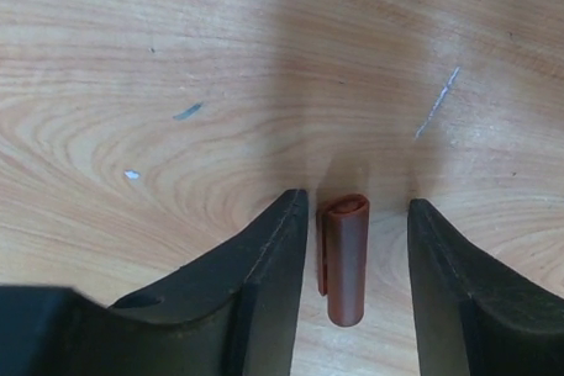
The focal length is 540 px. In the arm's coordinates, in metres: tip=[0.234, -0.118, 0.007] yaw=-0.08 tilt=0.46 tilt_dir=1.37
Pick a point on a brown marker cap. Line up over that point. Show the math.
Brown marker cap: at (342, 216)
Spot straight below the gripper: (354, 207)
Gap right in the picture ≈ -0.004 m
Gap up in the picture ≈ 0.002 m
Picture right, in the arm's axes = (cos(yaw), sin(yaw)) = (cos(-0.08), sin(-0.08)) = (0.997, -0.080)
Picture up, in the arm's axes = (-sin(yaw), cos(yaw)) = (0.080, 0.997)
Move = gap right × picture right + gap up × picture up = -0.004 × (0.997, -0.080) + 0.002 × (0.080, 0.997) = (-0.004, 0.002) m
Goal = tip + move = (0.234, -0.118) + (-0.004, 0.002) = (0.230, -0.116) m
Distance to move = √((-0.004)² + 0.002²) = 0.004 m
Already lined up (within 0.02 m)? 0.004 < 0.02, so yes
